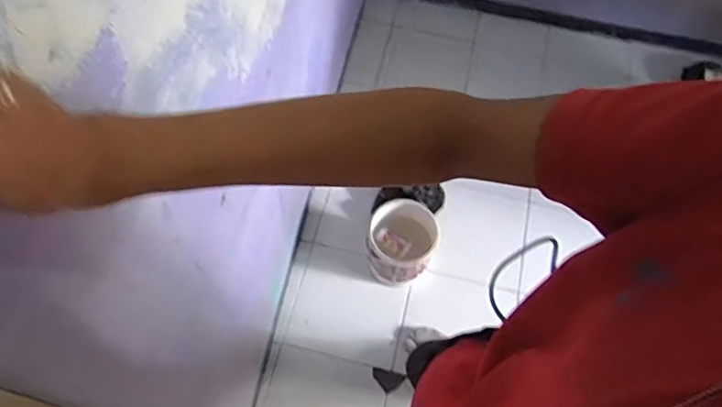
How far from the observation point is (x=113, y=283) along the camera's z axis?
1.767 feet

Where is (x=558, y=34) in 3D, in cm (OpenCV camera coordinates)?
(76.6, -65.6, 215.0)

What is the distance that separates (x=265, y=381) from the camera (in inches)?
54.23

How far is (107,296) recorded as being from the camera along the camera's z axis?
53.3 centimetres

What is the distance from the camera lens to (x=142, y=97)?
1.683 ft

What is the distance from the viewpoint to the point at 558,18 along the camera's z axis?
2211 millimetres

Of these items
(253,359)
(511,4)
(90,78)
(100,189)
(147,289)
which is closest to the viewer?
(100,189)

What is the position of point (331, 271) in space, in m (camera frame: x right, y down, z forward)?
(-0.085, 0.196, 1.588)

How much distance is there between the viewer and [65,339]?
0.475 m

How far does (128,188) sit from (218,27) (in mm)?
412

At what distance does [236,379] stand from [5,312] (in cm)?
100.6

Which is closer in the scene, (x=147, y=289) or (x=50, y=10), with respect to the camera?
(x=50, y=10)

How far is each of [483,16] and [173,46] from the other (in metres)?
1.753

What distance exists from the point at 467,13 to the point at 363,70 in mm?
458

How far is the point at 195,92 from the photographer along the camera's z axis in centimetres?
64.0

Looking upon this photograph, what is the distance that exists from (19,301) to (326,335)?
4.030 feet

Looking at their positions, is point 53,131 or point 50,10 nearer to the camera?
point 53,131

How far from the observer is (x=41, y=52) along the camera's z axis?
37.1 cm

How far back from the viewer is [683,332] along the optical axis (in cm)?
71.5

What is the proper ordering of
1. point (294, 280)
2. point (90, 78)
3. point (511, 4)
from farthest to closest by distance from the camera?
point (511, 4) > point (294, 280) > point (90, 78)

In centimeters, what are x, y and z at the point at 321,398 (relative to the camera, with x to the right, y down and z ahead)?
(-10.1, 49.6, 141.0)

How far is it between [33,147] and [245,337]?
115.8 cm

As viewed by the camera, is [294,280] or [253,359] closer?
[253,359]
